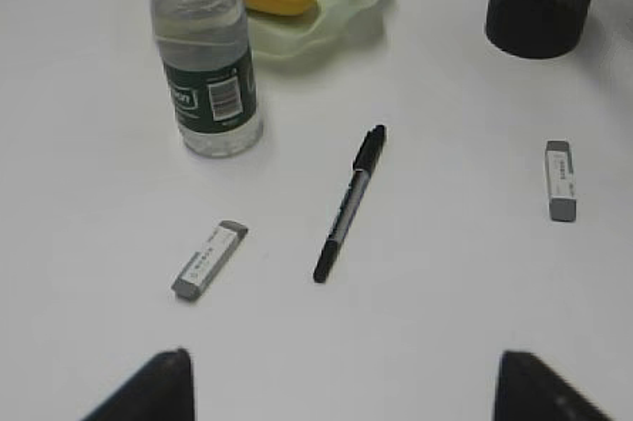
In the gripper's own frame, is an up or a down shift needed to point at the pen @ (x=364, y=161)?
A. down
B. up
A.
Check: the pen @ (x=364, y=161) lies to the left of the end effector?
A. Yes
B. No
B.
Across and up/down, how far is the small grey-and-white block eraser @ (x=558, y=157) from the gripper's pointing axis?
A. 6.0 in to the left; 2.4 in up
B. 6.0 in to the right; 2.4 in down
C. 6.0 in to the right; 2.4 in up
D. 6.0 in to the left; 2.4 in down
B.
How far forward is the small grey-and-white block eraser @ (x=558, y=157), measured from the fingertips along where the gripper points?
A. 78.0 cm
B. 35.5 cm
B.
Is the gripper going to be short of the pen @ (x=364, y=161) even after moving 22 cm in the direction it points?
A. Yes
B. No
A.
